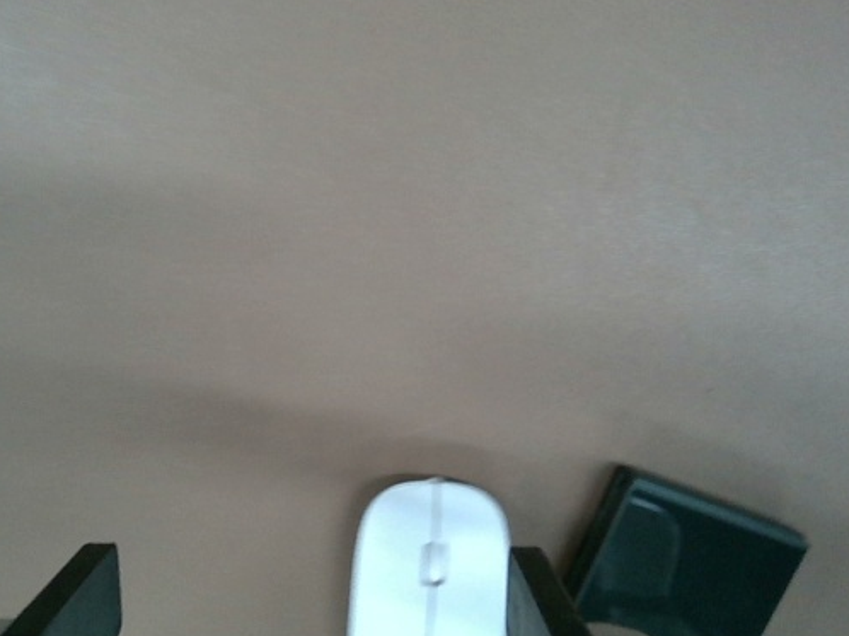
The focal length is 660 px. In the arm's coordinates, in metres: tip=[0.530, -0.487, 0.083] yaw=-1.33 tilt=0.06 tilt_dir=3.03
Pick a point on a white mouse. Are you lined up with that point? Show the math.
White mouse: pixel (428, 611)
Going straight down, the gripper lands at: (333, 462)
Offset right in the picture ≈ 0.035 m
Offset up in the picture ≈ -0.049 m
Picture right, in the arm's axes = (cos(yaw), sin(yaw)) = (cos(-1.33), sin(-1.33)) = (0.238, -0.971)
Picture up, in the arm's axes = (-sin(yaw), cos(yaw)) = (0.971, 0.238)
Move = offset right · picture right + offset up · picture up = 0.035 · (0.238, -0.971) + (-0.049) · (0.971, 0.238) = (-0.039, -0.046) m
Target = tip + move = (0.530, -0.487) + (-0.039, -0.046) = (0.491, -0.533) m
Length of the move = √((-0.039)² + (-0.046)²) = 0.060 m
Lined up (within 0.02 m)? 0.060 ≥ 0.02, so no
